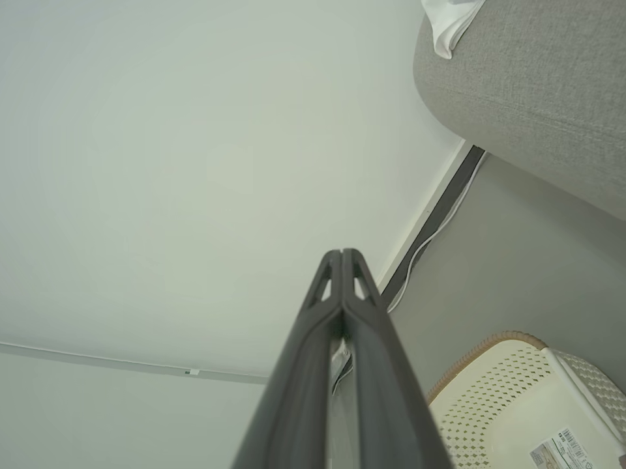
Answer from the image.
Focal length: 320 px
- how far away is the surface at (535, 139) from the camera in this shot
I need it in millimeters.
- about 209 mm
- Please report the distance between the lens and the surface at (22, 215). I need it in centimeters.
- about 59.4 cm
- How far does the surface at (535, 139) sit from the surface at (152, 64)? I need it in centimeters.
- about 51.6 cm
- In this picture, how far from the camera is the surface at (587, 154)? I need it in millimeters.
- about 170 mm
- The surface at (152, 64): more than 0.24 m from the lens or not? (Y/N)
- Y
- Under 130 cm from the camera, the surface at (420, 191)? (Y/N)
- Y
